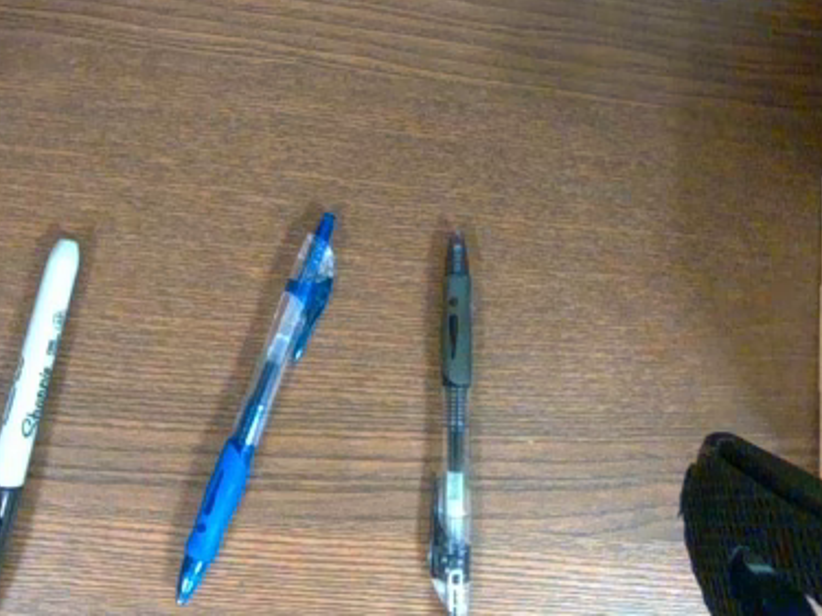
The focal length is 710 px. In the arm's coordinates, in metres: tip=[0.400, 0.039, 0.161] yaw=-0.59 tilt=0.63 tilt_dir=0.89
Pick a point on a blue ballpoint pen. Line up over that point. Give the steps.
Blue ballpoint pen: pixel (259, 408)
Spot straight below the gripper: (318, 392)
Gap right in the picture ≈ -0.021 m
Gap up in the picture ≈ -0.005 m
Picture right, in the arm's axes = (cos(yaw), sin(yaw)) = (cos(-0.59), sin(-0.59)) = (0.831, -0.556)
Picture up, in the arm's axes = (-sin(yaw), cos(yaw)) = (0.556, 0.831)
Move = gap right · picture right + gap up · picture up = -0.021 · (0.831, -0.556) + (-0.005) · (0.556, 0.831) = (-0.020, 0.008) m
New position = tip + move = (0.400, 0.039) + (-0.020, 0.008) = (0.380, 0.047) m
Distance to move = √((-0.020)² + 0.008²) = 0.022 m
Lined up before moving (within 0.02 m)? 0.022 ≥ 0.02, so no
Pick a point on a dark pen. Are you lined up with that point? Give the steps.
Dark pen: pixel (450, 419)
Spot straight below the gripper: (318, 392)
Gap right in the picture ≈ 0.049 m
Gap up in the picture ≈ -0.010 m
Picture right, in the arm's axes = (cos(yaw), sin(yaw)) = (cos(-0.59), sin(-0.59)) = (0.831, -0.556)
Picture up, in the arm's axes = (-sin(yaw), cos(yaw)) = (0.556, 0.831)
Move = gap right · picture right + gap up · picture up = 0.049 · (0.831, -0.556) + (-0.010) · (0.556, 0.831) = (0.035, -0.036) m
New position = tip + move = (0.400, 0.039) + (0.035, -0.036) = (0.435, 0.003) m
Distance to move = √(0.035² + (-0.036)²) = 0.050 m
Lined up (within 0.02 m)? 0.050 ≥ 0.02, so no
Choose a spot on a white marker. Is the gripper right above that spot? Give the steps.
White marker: pixel (38, 364)
Spot straight below the gripper: (318, 392)
Gap right in the picture ≈ -0.098 m
Gap up in the picture ≈ 0.009 m
Picture right, in the arm's axes = (cos(yaw), sin(yaw)) = (cos(-0.59), sin(-0.59)) = (0.831, -0.556)
Picture up, in the arm's axes = (-sin(yaw), cos(yaw)) = (0.556, 0.831)
Move = gap right · picture right + gap up · picture up = -0.098 · (0.831, -0.556) + 0.009 · (0.556, 0.831) = (-0.076, 0.062) m
New position = tip + move = (0.400, 0.039) + (-0.076, 0.062) = (0.324, 0.101) m
Distance to move = √((-0.076)² + 0.062²) = 0.098 m
Lined up (within 0.02 m)? 0.098 ≥ 0.02, so no
